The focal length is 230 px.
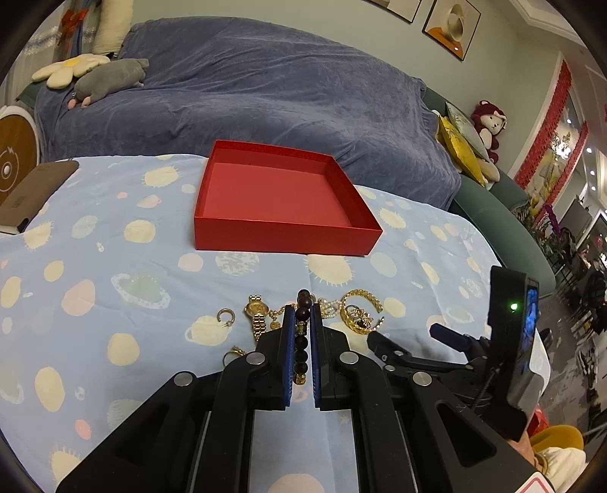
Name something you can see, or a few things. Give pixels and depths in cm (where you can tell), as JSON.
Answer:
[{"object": "dark wooden bead bracelet", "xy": [302, 334]}, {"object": "blue-covered sofa", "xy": [247, 94], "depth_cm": 89.3}, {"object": "empty red box", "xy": [280, 200], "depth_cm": 37.9}, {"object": "brown case", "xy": [34, 189]}]

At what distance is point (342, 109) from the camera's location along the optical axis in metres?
1.053

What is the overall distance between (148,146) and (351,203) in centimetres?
79.4

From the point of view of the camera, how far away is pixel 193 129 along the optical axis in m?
0.692

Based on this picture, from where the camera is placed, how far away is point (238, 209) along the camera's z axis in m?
0.332

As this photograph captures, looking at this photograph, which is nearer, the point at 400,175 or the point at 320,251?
the point at 320,251

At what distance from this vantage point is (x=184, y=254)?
0.248m

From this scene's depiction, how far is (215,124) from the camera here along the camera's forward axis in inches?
27.80

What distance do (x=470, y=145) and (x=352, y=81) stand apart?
0.955 m

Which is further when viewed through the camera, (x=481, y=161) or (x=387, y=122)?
(x=481, y=161)

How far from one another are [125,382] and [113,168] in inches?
15.35

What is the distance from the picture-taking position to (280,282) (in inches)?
10.44

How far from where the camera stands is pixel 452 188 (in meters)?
1.077

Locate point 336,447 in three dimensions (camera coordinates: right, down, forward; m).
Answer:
(0.027, 0.166, 0.152)

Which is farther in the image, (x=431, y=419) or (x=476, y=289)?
(x=476, y=289)

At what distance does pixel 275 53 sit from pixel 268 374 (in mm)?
1378

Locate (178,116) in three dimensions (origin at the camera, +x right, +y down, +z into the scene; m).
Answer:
(-0.458, -0.503, 0.655)

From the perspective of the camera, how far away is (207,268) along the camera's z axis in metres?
0.247
